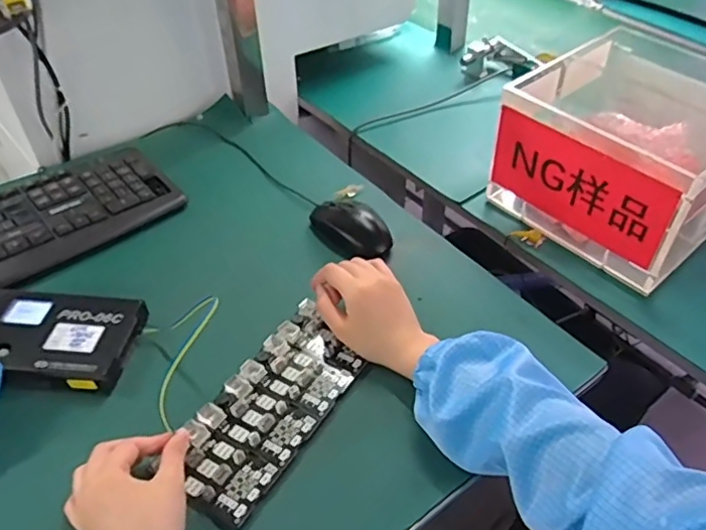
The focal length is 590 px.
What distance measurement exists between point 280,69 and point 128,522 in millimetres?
749

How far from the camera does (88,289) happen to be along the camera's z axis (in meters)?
0.653

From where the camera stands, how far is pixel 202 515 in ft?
1.530

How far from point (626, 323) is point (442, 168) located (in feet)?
1.280

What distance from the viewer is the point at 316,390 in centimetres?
54.2

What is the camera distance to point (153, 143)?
84.6cm

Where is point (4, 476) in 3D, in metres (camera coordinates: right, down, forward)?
(-0.294, 0.181, 0.514)

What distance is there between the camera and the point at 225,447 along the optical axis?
504mm

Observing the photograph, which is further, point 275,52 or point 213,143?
point 275,52

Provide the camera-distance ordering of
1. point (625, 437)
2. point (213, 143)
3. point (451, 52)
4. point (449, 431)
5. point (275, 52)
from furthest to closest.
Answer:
point (451, 52)
point (275, 52)
point (213, 143)
point (449, 431)
point (625, 437)

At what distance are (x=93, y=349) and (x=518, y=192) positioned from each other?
51.7 cm

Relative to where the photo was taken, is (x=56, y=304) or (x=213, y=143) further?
(x=213, y=143)

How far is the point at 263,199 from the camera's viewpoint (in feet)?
2.501

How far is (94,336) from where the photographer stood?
572mm

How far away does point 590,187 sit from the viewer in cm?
64.7

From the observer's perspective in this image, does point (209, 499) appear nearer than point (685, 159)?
Yes

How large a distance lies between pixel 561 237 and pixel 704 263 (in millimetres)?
199

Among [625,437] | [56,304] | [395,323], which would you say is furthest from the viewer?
[56,304]

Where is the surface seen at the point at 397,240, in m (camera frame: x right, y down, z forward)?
(0.058, -0.029, 0.722)

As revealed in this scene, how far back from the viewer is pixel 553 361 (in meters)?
0.593

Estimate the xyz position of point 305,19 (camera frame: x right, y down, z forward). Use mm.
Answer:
(-68, -378, 947)

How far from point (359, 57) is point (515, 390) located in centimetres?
81.1

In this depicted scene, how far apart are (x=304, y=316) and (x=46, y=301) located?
9.94 inches
